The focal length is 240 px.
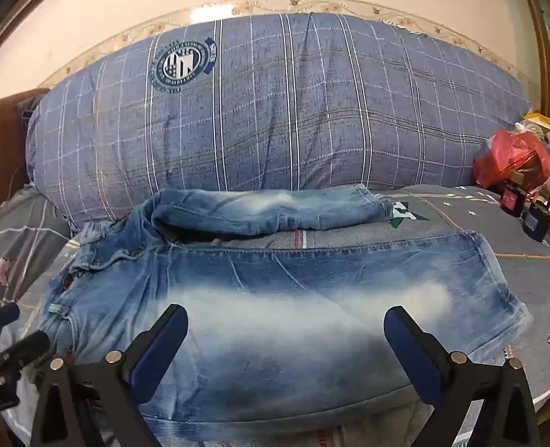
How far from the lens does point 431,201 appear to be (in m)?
0.367

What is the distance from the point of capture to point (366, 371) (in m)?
0.142

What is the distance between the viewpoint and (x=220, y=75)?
0.421 meters

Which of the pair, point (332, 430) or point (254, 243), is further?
point (254, 243)

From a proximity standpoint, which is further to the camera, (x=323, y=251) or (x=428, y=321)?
(x=323, y=251)

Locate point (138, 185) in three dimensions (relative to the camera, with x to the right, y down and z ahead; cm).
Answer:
(-29.6, -8.5, 45.0)

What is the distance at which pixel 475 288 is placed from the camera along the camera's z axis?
0.182 m

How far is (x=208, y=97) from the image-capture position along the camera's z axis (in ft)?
1.405

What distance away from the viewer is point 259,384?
0.479ft

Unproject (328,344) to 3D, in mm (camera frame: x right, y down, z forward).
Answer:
(42, 97, 169)

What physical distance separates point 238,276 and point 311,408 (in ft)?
0.501

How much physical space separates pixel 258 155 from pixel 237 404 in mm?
418

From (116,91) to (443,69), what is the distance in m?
0.846

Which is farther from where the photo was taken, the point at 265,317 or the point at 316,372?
the point at 265,317

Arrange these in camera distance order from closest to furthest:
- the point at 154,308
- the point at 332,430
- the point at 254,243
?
the point at 332,430 → the point at 154,308 → the point at 254,243

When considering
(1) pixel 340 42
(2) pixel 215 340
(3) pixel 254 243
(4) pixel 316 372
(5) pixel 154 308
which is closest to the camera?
(4) pixel 316 372

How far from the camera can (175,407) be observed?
127 millimetres

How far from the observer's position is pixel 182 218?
287 mm

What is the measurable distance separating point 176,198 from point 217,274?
127mm

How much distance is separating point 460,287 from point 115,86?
73.4 centimetres

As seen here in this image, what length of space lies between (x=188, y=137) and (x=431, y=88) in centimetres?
59.6

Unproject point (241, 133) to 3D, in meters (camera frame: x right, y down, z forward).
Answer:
(-0.068, -0.180, 0.444)

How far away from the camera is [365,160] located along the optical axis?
464mm
